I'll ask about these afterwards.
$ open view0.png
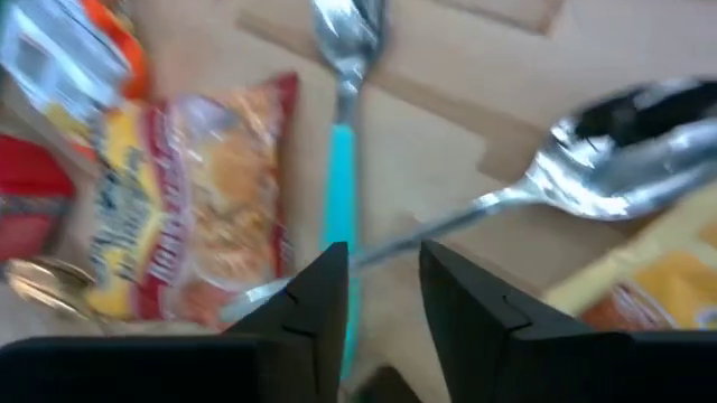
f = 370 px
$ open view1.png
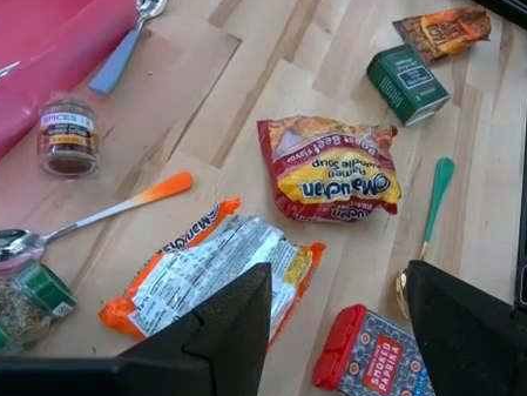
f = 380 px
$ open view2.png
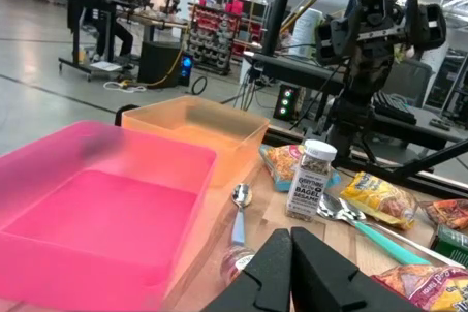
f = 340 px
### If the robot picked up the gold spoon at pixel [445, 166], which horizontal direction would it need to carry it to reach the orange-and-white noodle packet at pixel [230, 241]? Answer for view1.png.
left

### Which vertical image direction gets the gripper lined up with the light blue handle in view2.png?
down

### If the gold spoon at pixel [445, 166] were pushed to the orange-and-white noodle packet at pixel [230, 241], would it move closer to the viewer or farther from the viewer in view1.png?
closer

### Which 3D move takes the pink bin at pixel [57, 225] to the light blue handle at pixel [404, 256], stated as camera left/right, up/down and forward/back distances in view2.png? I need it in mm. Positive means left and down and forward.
[-396, 51, 86]

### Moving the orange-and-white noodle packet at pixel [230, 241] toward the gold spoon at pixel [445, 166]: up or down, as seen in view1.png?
up

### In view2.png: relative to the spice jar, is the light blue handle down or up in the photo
down

